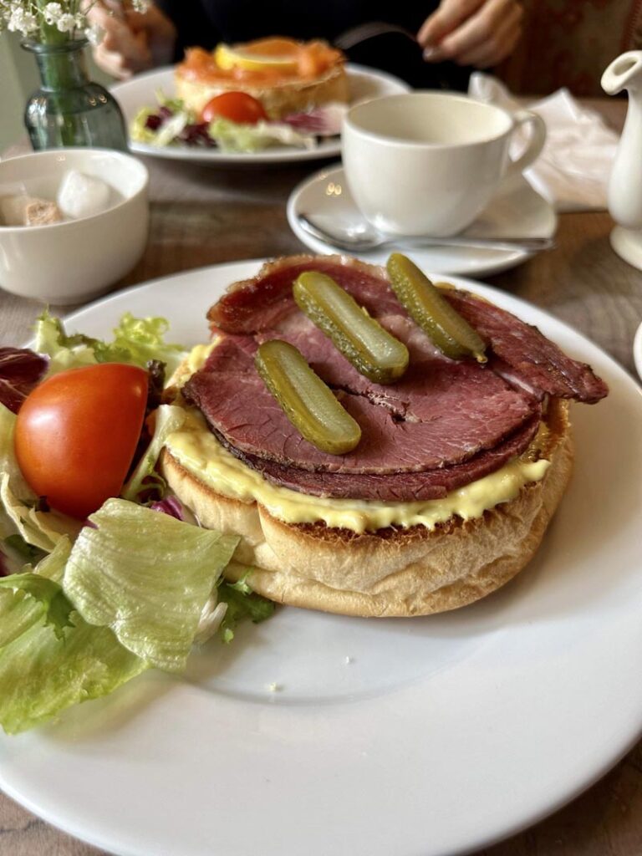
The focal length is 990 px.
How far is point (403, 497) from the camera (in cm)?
32.6
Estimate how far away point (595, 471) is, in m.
0.363
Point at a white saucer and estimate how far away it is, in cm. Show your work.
Position in the image: (462, 261)
Endpoints: (287, 210), (552, 233)
Size in the image = √((552 - 287)² + (233 - 210)²) = 266 px
Actual size ≈ 13.8 cm
Distance = focal length × actual size / size in the image = 990 × 13.8 / 266 = 51.4 cm
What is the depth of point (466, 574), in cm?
32.9
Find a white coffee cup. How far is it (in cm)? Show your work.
Position in the image: (430, 158)
Endpoints: (347, 174), (545, 136)
Size in the image = √((545 - 347)² + (174 - 136)²) = 202 px
Actual size ≈ 9.8 cm
Distance = focal length × actual size / size in the image = 990 × 9.8 / 202 = 48.0 cm
